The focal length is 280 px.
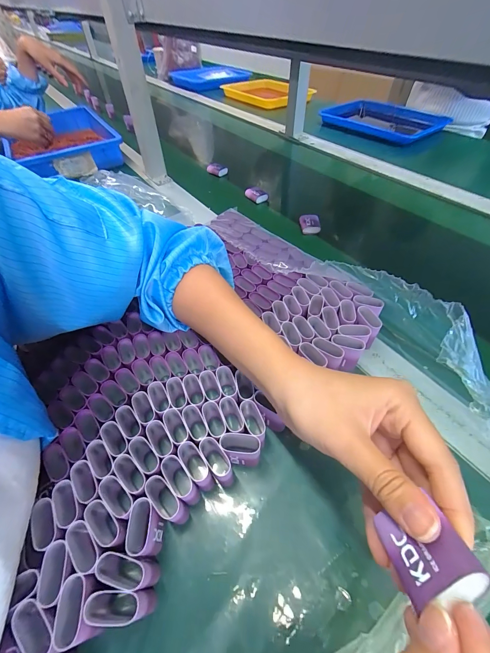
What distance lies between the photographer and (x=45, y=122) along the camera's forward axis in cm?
63.6

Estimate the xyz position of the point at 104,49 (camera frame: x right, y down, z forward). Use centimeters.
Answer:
(-94.3, -185.9, 189.1)

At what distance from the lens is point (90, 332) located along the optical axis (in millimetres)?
322

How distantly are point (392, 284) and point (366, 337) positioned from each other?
0.205ft

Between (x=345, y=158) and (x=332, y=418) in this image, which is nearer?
(x=332, y=418)

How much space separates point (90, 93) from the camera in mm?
1096

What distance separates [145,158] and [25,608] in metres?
0.765

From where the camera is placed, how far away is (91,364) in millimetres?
299

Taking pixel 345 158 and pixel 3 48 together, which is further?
pixel 3 48

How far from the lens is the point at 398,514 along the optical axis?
0.448ft

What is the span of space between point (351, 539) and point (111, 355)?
28.5cm

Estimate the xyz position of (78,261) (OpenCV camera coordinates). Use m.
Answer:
(-0.129, -0.050, 0.218)

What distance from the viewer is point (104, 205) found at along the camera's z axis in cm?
25.0

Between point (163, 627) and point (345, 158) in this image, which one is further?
point (345, 158)

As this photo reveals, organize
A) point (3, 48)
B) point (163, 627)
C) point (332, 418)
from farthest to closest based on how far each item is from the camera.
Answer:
point (3, 48) → point (163, 627) → point (332, 418)

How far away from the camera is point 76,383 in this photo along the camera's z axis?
11.28 inches

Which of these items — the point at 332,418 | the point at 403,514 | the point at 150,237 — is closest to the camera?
the point at 403,514

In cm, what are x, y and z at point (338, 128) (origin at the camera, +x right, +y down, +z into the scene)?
(29.2, -62.0, 88.2)

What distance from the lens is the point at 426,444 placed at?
150mm

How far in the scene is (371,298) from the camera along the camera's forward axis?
33.8 cm

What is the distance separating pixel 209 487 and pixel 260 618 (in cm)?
9.3

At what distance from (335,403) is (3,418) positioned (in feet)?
0.669

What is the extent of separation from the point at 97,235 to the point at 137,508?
0.720 feet
